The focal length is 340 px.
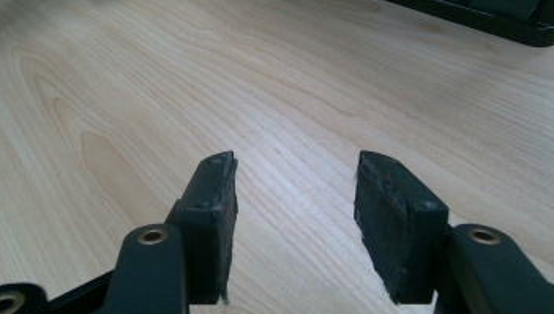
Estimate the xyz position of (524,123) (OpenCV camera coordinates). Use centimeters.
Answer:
(13.5, -1.8, 18.9)

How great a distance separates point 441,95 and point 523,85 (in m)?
0.04

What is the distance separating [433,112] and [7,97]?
34.6 centimetres

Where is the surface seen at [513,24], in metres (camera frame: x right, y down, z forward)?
(0.147, -0.082, 0.216)

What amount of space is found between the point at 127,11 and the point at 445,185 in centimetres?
32.2

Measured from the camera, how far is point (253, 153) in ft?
0.70

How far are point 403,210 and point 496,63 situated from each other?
0.19 metres

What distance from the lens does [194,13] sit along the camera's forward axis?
0.31m

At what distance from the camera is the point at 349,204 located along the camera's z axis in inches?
7.22

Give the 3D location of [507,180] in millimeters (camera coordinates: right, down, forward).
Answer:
(116, 12, 174)

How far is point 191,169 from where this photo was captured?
0.21 meters

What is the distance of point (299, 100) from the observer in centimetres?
22.9

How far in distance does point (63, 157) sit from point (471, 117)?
0.27m

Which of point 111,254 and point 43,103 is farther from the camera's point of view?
point 43,103

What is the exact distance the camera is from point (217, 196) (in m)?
0.08

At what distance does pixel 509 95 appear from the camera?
0.659ft

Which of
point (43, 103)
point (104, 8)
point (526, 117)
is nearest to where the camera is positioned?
point (526, 117)

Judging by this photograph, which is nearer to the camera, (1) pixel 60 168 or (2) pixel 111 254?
(2) pixel 111 254

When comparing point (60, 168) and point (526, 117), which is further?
point (60, 168)

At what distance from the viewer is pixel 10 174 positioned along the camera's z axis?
0.804 ft

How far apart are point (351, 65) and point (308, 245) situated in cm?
12.9

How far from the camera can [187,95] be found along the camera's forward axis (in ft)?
0.83

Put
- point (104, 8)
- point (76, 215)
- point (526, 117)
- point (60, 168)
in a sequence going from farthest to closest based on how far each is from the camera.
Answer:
point (104, 8) → point (60, 168) → point (76, 215) → point (526, 117)
